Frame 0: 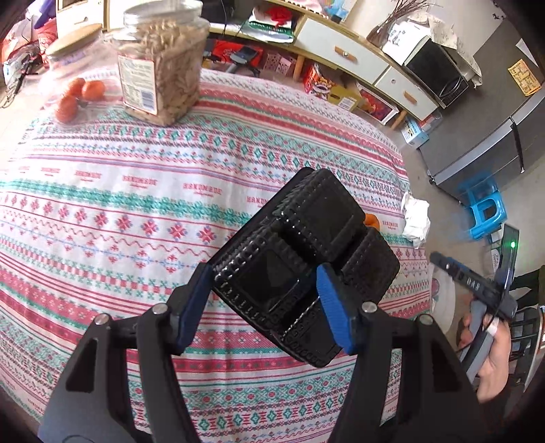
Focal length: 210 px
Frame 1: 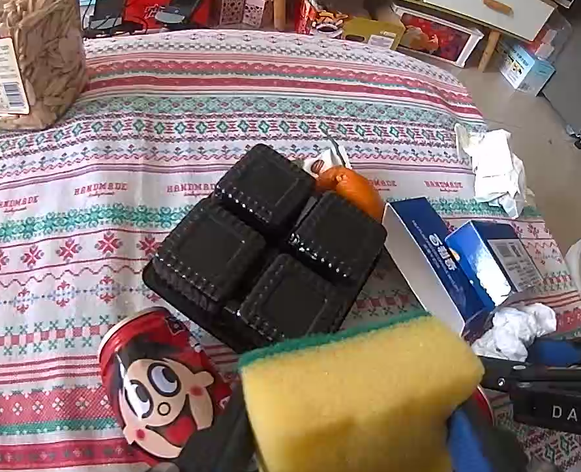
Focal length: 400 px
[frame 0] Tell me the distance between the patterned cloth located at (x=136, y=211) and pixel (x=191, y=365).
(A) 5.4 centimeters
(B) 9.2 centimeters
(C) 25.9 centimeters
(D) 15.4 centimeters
D
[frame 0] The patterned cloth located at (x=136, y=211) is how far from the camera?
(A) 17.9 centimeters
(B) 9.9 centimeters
A
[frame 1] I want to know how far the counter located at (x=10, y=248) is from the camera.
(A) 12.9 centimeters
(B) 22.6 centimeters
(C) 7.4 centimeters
B
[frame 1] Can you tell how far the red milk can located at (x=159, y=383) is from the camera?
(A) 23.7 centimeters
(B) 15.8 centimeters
B
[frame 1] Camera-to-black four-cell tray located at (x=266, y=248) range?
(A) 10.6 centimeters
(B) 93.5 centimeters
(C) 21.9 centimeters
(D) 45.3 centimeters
C
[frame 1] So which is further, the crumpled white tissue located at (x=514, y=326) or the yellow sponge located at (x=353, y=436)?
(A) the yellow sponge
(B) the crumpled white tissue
B
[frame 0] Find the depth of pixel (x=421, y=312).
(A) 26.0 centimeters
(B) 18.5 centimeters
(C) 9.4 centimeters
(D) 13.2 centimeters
A
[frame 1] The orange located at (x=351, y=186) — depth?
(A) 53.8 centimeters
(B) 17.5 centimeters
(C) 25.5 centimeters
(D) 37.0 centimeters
C
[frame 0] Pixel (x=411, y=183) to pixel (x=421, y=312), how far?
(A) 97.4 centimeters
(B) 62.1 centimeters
A
